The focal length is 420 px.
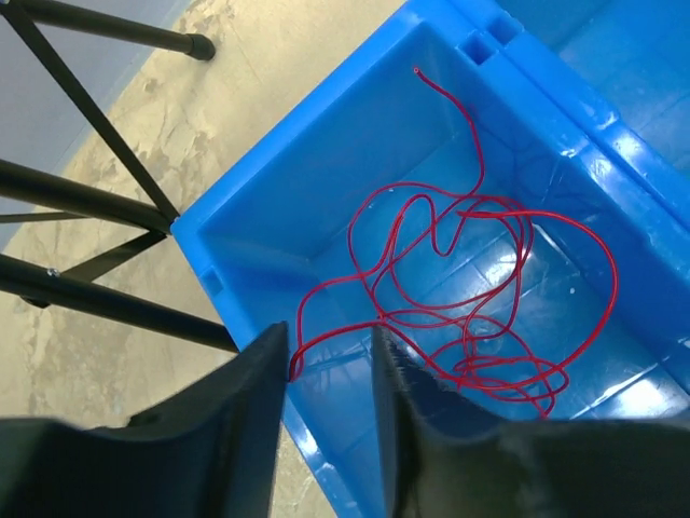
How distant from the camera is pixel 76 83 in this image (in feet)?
0.759

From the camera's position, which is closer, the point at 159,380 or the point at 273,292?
the point at 273,292

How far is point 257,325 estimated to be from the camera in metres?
0.177

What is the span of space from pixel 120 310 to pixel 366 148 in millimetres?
138

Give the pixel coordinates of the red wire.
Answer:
(474, 324)

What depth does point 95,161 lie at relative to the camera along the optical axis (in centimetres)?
37.5

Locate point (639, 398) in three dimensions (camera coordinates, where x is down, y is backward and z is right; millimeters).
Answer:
(70, -214, 149)

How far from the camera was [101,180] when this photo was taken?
14.53 inches

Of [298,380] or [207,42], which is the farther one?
[207,42]

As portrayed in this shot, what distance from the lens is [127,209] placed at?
0.907 feet

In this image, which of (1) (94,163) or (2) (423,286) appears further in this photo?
(1) (94,163)

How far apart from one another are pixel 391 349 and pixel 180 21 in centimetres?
37.3

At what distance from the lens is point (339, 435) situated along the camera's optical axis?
171 millimetres

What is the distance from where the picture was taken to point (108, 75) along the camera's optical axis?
0.376 metres

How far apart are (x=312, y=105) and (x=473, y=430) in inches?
6.32

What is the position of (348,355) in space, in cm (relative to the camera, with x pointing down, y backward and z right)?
(5.1, -23.2, -0.2)

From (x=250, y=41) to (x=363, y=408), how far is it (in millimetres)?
289

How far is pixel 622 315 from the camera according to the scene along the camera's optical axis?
210 mm
